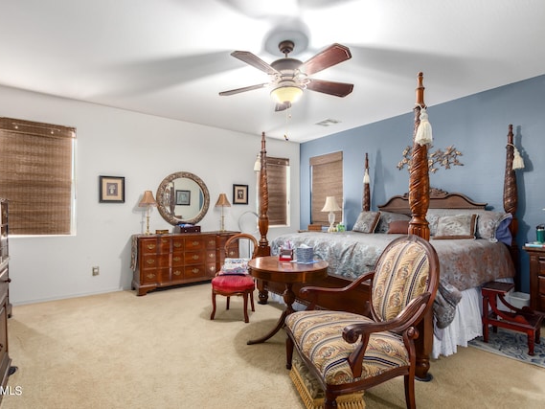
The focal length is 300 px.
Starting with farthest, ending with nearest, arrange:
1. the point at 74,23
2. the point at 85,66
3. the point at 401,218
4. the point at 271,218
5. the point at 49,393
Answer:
the point at 271,218 > the point at 401,218 > the point at 85,66 > the point at 74,23 > the point at 49,393

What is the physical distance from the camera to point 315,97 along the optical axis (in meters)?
4.07

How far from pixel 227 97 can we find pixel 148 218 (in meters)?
2.28

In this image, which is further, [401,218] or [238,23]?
[401,218]

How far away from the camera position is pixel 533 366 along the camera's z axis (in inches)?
95.2

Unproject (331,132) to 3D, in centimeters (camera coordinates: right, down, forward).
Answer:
(116, -142, 600)

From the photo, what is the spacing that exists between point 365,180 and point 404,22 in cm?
307

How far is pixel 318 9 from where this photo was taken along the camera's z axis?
7.53ft

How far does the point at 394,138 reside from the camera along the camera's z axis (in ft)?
16.6

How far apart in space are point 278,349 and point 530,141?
3730 millimetres

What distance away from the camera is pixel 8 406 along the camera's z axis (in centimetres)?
181

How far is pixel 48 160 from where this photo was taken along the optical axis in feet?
13.0

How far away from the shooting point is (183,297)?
13.7 ft

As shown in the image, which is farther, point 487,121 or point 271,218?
point 271,218

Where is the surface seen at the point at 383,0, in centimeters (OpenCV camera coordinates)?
(80, -148, 222)

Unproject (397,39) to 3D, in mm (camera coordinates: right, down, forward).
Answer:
(1104, -1455, 2711)

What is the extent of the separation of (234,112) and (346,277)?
118 inches

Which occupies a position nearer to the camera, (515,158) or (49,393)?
(49,393)

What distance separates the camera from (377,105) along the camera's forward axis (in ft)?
14.6

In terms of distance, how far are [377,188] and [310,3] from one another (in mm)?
3652

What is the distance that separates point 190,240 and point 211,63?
2675mm

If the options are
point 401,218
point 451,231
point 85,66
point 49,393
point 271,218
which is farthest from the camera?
point 271,218

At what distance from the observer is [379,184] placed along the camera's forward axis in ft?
17.3
